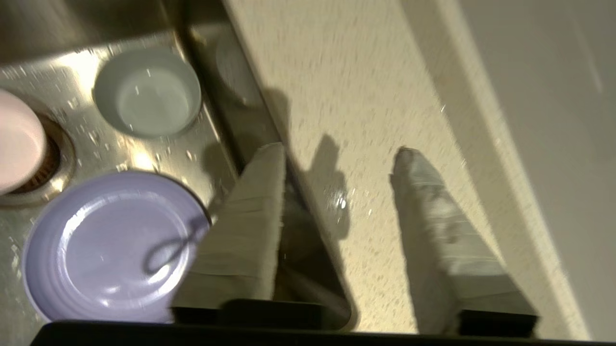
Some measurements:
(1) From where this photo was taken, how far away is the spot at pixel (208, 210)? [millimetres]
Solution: 436
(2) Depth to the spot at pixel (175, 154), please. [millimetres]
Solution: 443
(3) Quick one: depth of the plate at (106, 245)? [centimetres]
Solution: 38.9
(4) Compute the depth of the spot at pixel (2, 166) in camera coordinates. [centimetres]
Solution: 36.1
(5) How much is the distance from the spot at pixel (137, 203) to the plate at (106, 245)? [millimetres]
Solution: 62
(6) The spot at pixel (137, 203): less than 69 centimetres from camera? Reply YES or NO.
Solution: YES.
